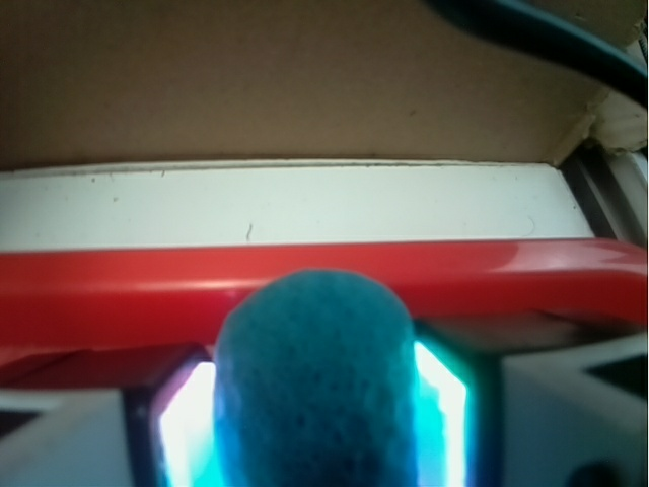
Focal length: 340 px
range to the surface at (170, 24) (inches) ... 3.0
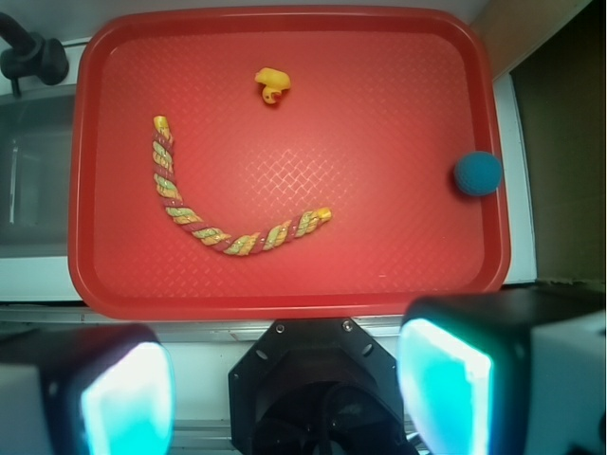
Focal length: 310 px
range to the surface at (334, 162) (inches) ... 12.2
